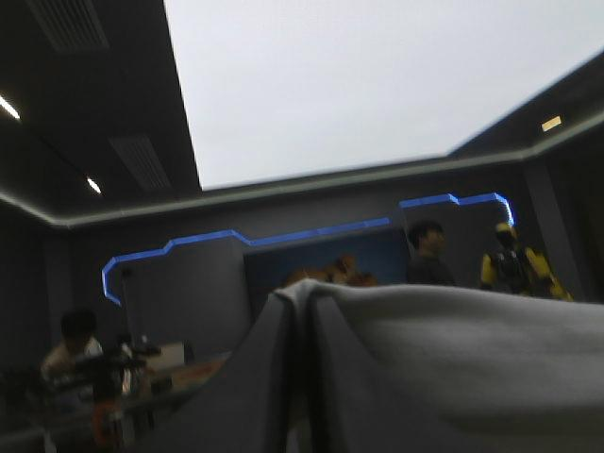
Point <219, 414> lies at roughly 0.07 m from the camera.
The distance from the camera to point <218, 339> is 3.05 m.
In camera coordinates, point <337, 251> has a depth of 3.16 m.
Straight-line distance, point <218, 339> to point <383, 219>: 1.37 m.
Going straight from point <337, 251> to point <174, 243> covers 1.13 m.
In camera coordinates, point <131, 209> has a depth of 3.31 m.
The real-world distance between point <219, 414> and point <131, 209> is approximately 3.44 m.
